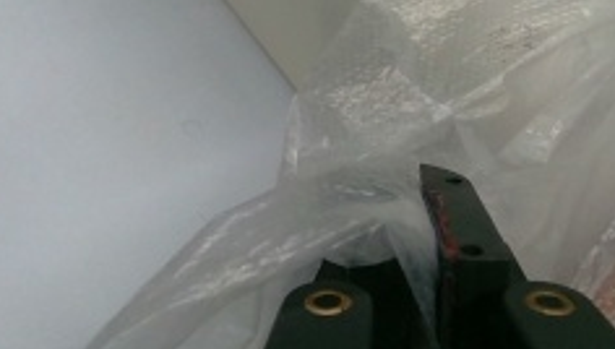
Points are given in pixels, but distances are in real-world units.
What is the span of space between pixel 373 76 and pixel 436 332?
84 millimetres

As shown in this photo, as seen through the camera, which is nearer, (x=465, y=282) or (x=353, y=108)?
(x=465, y=282)

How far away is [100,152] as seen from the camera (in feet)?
0.605

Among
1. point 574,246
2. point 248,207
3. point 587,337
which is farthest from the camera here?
point 248,207

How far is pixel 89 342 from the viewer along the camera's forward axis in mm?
149

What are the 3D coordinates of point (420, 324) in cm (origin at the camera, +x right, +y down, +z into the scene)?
(1.7, 2.3, 8.4)

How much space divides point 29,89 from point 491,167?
0.504ft

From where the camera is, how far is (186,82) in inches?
7.85

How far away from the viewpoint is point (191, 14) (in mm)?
217

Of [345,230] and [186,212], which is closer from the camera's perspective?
[345,230]

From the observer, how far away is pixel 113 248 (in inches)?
6.56

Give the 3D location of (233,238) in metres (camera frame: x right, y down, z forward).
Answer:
(-0.021, 0.018, 0.164)

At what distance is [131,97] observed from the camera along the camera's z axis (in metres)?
0.196

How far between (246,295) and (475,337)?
78 millimetres

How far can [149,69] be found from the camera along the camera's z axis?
203 millimetres

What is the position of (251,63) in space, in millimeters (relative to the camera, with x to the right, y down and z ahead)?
(-20, -39, 204)

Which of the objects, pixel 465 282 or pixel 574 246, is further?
pixel 574 246

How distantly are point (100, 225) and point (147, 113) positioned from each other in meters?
0.042

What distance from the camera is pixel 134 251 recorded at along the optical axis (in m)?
0.166

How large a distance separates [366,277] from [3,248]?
0.408ft

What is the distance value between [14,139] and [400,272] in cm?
14.9

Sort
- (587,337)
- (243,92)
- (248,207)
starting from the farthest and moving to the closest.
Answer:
(243,92), (248,207), (587,337)

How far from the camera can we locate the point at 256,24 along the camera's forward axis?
0.197m
